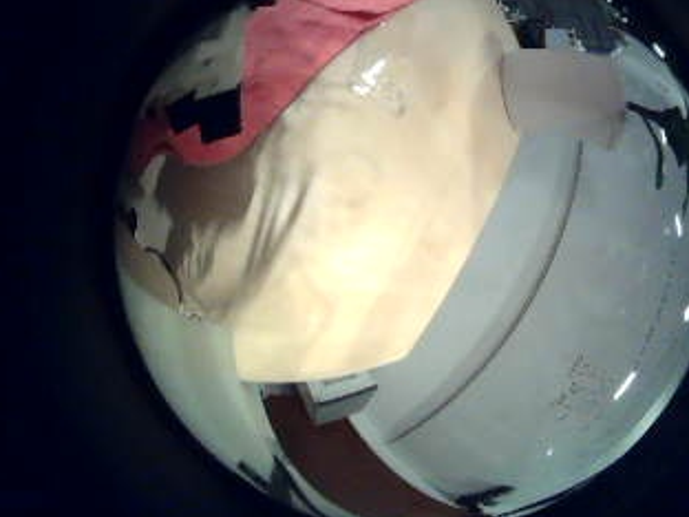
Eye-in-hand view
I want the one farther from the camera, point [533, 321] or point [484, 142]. point [533, 321]
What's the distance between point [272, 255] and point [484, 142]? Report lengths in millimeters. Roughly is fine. 290
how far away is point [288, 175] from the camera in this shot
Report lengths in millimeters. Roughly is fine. 110
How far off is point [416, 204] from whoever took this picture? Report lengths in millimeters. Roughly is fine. 155
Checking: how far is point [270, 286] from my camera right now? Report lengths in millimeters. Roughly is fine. 148
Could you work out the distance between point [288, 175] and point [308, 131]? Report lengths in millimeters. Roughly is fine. 33
